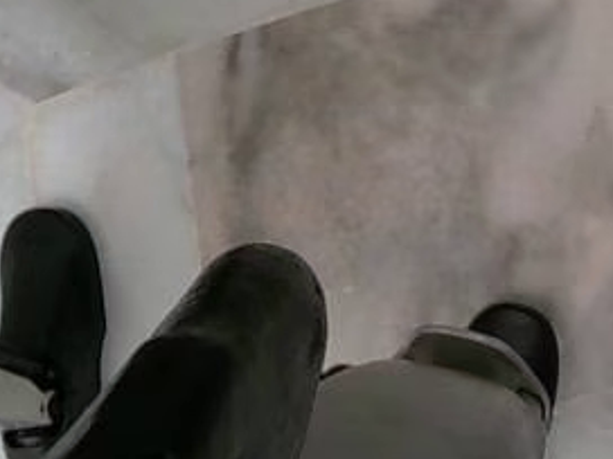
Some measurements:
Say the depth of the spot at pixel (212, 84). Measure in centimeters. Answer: Its depth is about 66.0 cm.
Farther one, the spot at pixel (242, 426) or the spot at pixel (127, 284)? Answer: I'd go with the spot at pixel (127, 284).
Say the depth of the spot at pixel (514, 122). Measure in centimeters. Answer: Estimated at 60.4 cm.
